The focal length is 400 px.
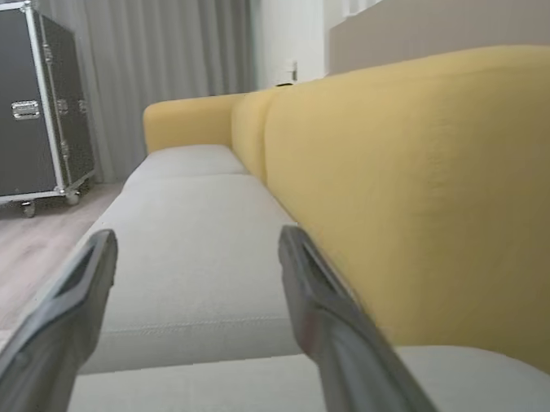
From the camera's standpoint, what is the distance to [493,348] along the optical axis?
0.59 meters

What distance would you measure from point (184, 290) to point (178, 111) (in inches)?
86.95

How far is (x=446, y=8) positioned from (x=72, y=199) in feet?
7.74

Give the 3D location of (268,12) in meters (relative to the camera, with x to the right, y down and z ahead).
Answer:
(-0.050, -1.308, 2.766)

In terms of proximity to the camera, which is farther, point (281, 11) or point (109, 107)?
point (109, 107)

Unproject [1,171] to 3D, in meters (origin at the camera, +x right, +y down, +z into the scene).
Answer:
(-1.697, -0.219, 2.238)

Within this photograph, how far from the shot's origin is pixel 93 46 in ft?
10.40

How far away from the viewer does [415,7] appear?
111.1 centimetres

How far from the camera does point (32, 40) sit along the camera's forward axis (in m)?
2.12

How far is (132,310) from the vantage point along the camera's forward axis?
0.58 meters

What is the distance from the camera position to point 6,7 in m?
2.05

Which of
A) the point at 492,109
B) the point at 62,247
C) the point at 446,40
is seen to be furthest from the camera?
the point at 62,247

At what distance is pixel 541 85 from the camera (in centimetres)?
53.2

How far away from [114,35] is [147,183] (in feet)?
7.75

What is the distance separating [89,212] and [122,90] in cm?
137.8

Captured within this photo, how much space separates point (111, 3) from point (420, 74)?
3316 mm

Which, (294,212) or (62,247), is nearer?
(294,212)

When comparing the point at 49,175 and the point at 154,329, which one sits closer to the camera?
the point at 154,329

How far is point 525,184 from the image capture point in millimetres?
541

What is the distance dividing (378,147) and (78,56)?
3190 mm

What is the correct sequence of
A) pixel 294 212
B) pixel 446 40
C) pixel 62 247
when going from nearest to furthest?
pixel 446 40
pixel 294 212
pixel 62 247

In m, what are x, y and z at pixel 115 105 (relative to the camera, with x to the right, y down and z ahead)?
(-1.374, -0.878, 3.307)

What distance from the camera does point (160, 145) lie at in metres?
2.67
